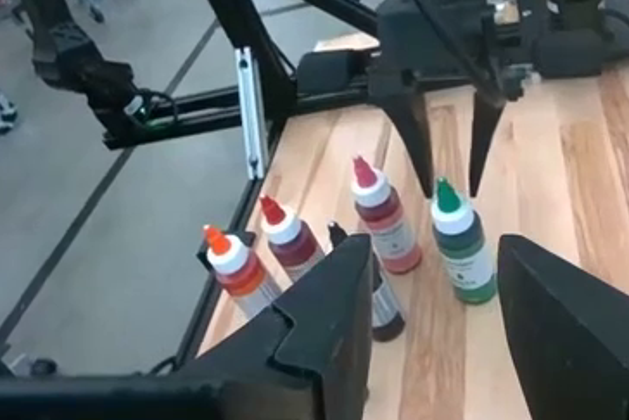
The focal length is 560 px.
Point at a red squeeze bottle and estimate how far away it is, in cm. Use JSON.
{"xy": [294, 244], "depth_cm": 42.8}
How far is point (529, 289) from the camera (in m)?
0.088
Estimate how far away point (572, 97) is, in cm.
57.5
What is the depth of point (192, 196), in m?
2.117
